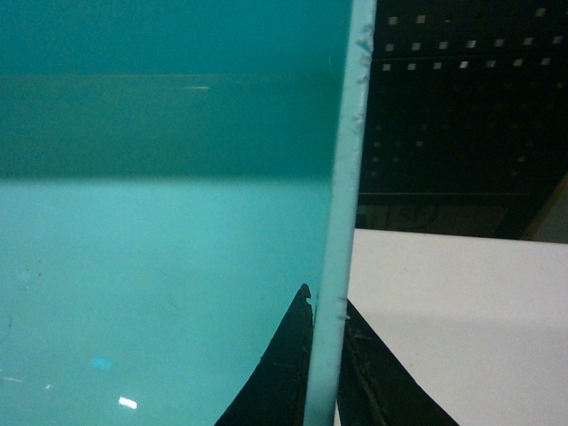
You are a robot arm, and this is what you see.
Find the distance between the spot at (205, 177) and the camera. 165 millimeters.
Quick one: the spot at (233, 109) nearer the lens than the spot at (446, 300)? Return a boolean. True
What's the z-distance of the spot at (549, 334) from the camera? 344 millimeters.
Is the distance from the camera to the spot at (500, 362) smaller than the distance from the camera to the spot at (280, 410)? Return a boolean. False
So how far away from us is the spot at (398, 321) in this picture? 329 millimeters.
